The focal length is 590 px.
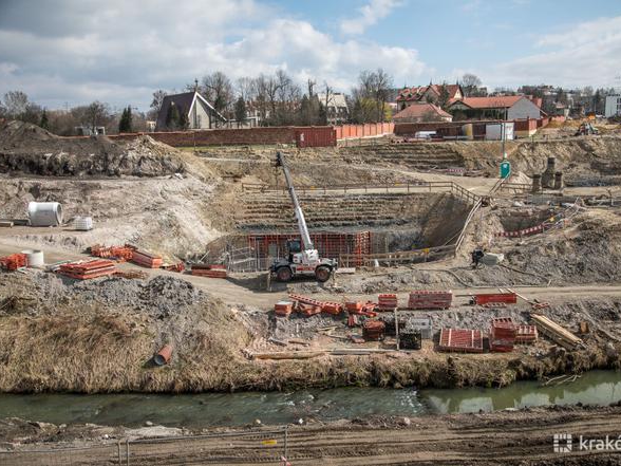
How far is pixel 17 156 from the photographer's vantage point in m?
44.7

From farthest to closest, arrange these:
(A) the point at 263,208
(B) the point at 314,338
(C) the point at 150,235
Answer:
(A) the point at 263,208, (C) the point at 150,235, (B) the point at 314,338

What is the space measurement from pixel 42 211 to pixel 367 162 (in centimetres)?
2892

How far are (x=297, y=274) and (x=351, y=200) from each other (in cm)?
1574

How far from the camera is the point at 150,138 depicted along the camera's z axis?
47604 mm

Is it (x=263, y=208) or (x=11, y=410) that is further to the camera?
(x=263, y=208)

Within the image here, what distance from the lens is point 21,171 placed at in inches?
1748

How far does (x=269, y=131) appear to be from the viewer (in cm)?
5738

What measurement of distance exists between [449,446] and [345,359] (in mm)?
6178

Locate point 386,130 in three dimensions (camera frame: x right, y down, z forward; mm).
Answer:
(8859, -12014, 68511)

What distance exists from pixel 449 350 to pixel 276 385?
6.45m

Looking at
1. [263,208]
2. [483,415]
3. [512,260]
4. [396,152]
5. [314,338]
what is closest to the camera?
[483,415]

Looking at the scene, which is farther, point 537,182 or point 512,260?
point 537,182

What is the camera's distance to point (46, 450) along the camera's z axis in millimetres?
14235

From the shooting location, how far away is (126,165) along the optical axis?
44217mm

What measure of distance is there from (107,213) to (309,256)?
1626cm

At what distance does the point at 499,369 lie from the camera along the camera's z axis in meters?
20.0

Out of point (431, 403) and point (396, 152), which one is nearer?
point (431, 403)

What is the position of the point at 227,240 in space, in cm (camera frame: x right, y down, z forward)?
(-536, 48, 3803)

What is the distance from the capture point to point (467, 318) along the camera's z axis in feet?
75.9

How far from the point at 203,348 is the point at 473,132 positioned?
48674 millimetres

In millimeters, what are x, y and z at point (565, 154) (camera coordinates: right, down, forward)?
(23717, -7268, 53966)

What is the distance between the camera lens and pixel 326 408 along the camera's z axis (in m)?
18.6
